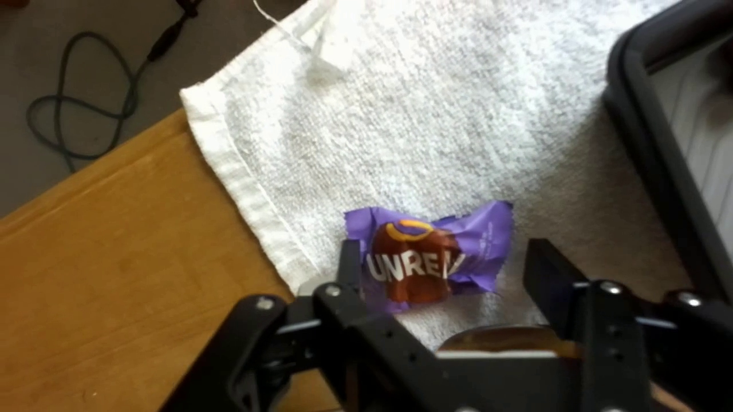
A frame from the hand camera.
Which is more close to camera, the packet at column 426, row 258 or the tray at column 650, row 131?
the tray

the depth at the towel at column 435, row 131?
roughly 17.0 centimetres

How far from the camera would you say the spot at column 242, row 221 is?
roughly 18.9 centimetres

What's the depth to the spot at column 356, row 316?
roughly 10.4 centimetres

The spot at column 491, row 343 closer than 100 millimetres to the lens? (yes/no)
no

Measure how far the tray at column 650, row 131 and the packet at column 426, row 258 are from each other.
roughly 7.7 centimetres

